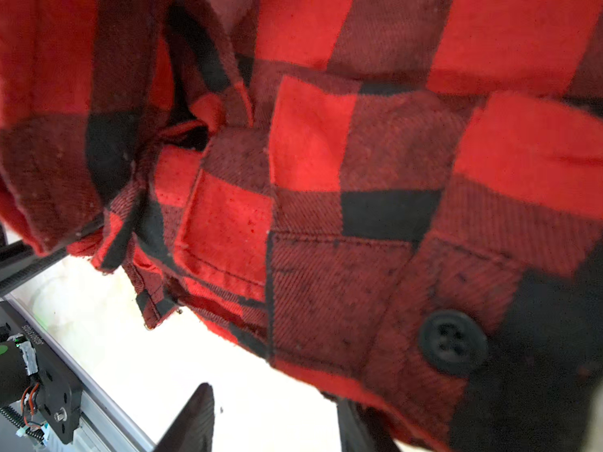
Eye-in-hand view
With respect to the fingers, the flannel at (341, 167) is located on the right.
